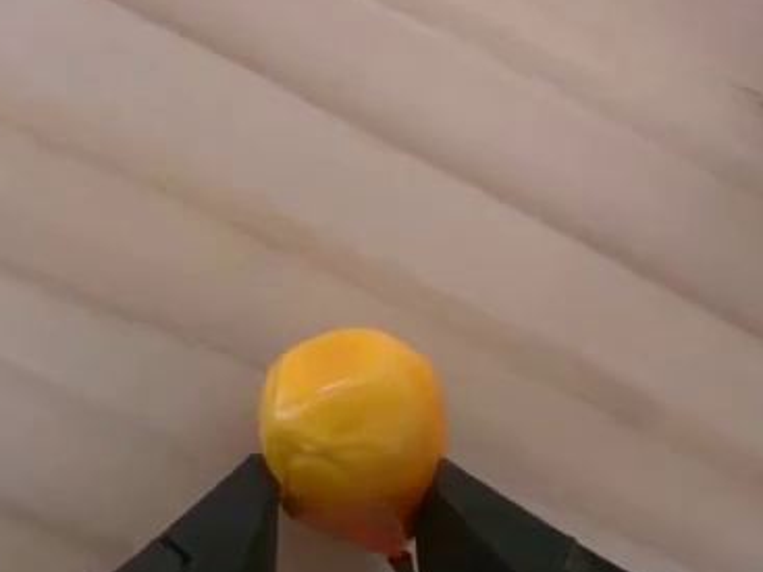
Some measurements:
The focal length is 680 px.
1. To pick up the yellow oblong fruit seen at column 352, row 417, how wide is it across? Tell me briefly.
Probably around 2.7 cm.
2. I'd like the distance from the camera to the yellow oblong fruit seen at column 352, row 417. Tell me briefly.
Its depth is about 9.2 cm.
